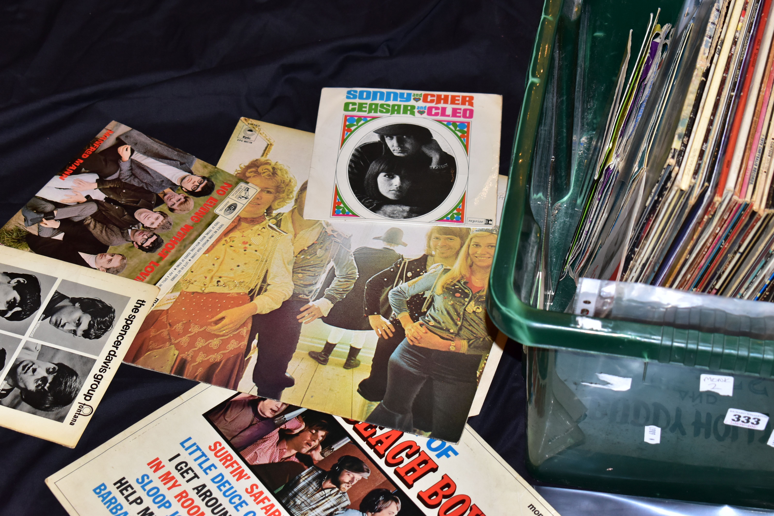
- Tell me the distance between the surface at 418,426 and the album cover with group photo at 326,304.
- About 14.5 cm
- Less than 40 cm between the lens and the album cover with group photo at 326,304? Return a boolean.
- False
- Depth of the surface at 87,193 from the viewer?
- About 86.4 cm
